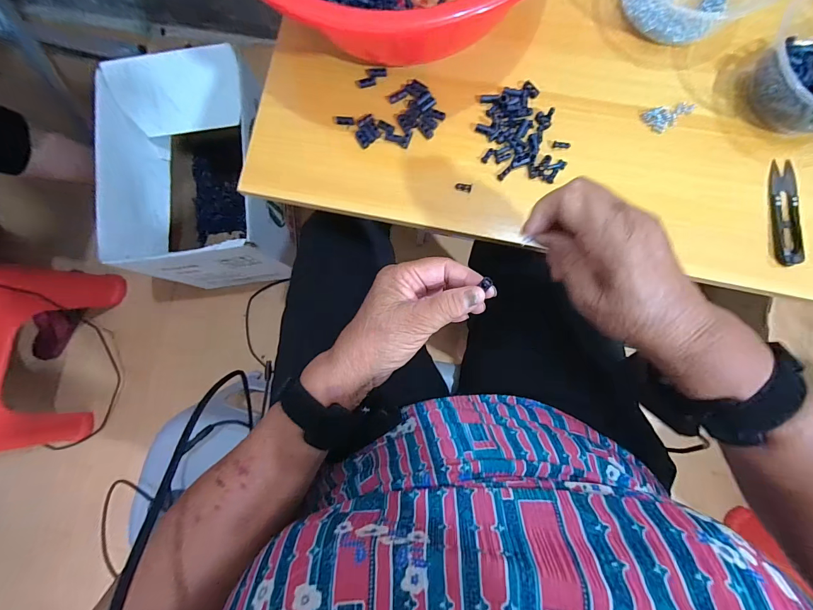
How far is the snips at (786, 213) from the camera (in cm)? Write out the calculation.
Edges: (775, 160), (786, 267)
Real size ≈ 10.2 cm
Apparent size = √((786 − 775)² + (267 − 160)²) = 108 px
Focal length ≈ 350 px
Depth = focal length × real size ÷ apparent size = 350 × 10.2 ÷ 108 = 33.1 cm
